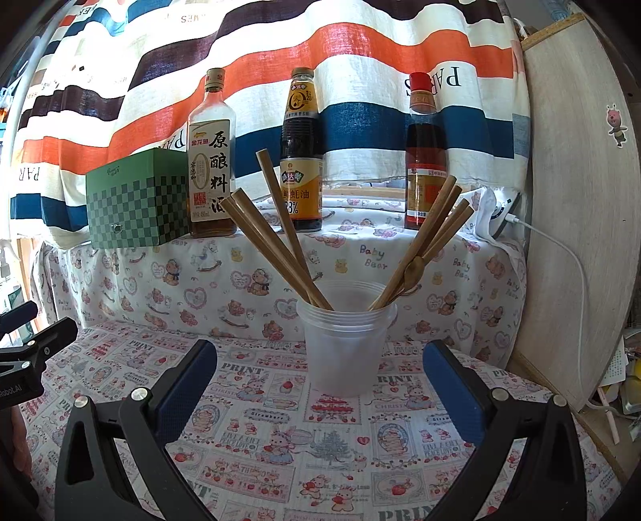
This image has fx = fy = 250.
> Determine the distance from pixel (409, 445) to pixel (456, 251). Measure in m. Answer in JSON.
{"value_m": 0.245}
> What is the true 3D distance from pixel (212, 235) to pixel (140, 299) (m)? Answer in JSON.
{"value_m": 0.171}
> If you measured from the camera, would pixel (409, 445) or pixel (167, 194) be closer? Answer in JSON.
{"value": "pixel (409, 445)"}
> please estimate depth for pixel (164, 259)
Measure in m. Answer in JSON.
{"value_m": 0.303}
> What's the distance from my viewpoint to pixel (212, 235) (m)? Answer in JSON.
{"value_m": 0.315}
> Next, the distance between pixel (164, 259) and pixel (167, 194). Measure in m. Answer in JSON.
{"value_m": 0.094}
> Estimate how far from the lens pixel (511, 164) is. Measure in m. Answer in JSON.
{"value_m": 0.279}
